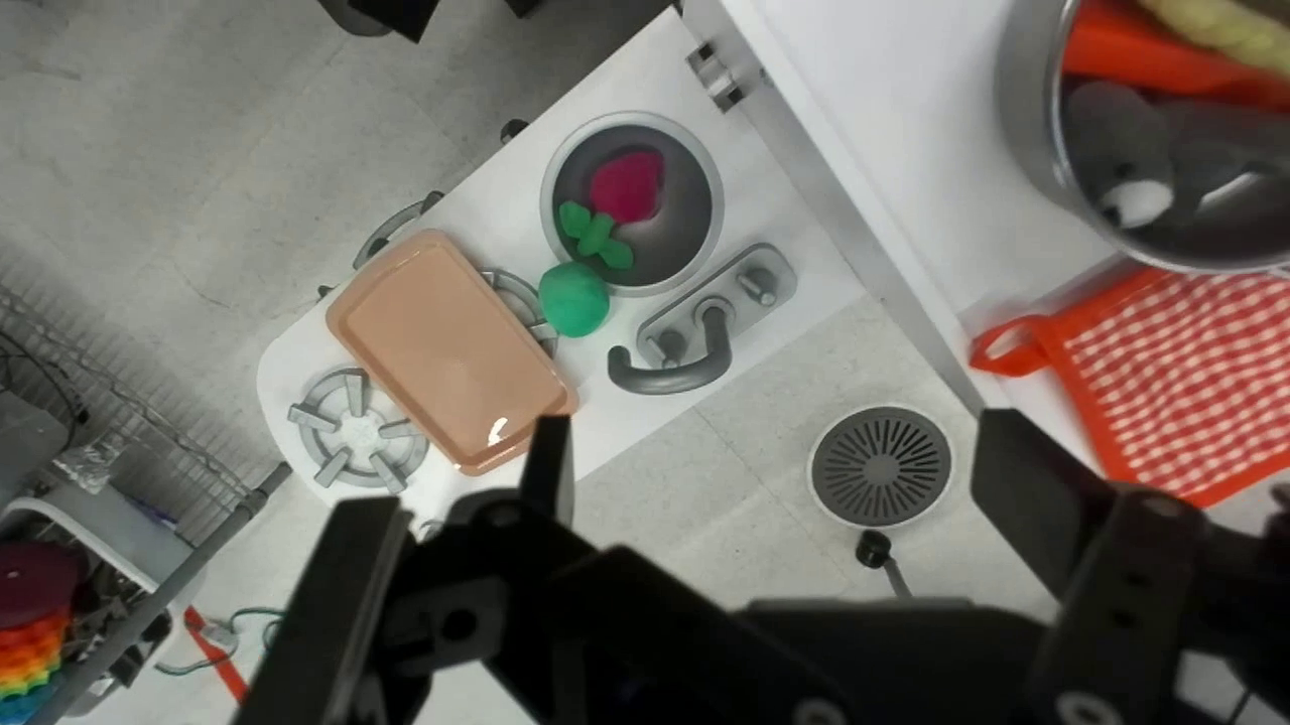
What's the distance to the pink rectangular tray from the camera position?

Around 697 millimetres.

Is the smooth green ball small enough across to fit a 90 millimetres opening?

Yes.

